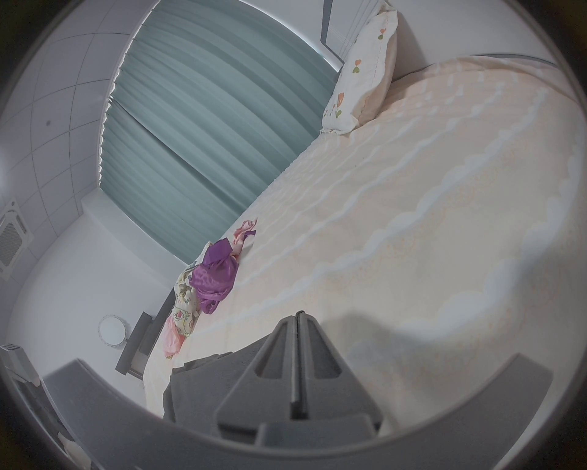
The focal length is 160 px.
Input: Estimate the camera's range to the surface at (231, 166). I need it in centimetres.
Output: I'd estimate 141.1 cm.
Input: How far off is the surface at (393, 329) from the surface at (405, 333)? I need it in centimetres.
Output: Approximately 0.7 cm.
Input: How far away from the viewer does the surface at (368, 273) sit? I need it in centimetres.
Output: It's about 11.0 cm away.
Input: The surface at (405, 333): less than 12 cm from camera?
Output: Yep.
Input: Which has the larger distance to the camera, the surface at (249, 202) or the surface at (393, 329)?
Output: The surface at (249, 202) is further.
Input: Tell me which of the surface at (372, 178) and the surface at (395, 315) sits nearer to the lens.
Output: Going with the surface at (395, 315).
